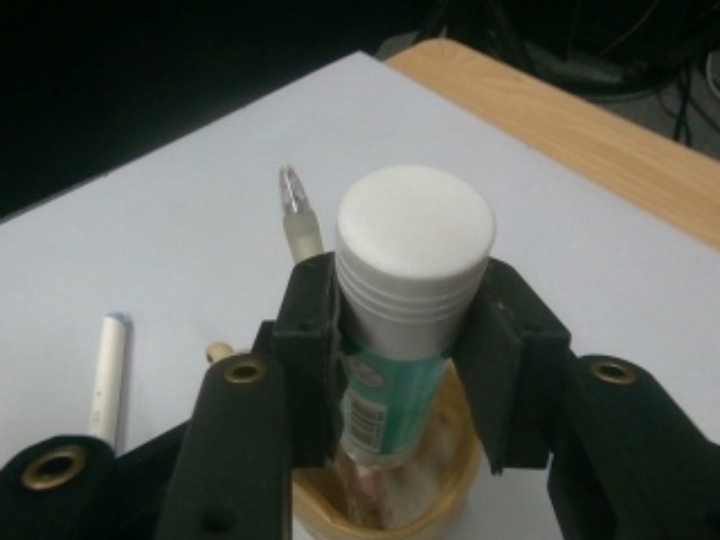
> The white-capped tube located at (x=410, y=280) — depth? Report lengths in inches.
About 3.0 in
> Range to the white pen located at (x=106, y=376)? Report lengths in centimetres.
About 24.8 cm
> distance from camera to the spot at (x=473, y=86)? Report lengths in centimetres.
About 43.1 cm
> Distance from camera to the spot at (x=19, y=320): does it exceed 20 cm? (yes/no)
Yes
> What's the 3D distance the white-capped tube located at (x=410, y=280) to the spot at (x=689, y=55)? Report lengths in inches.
About 66.8 in
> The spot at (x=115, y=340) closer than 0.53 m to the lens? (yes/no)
Yes
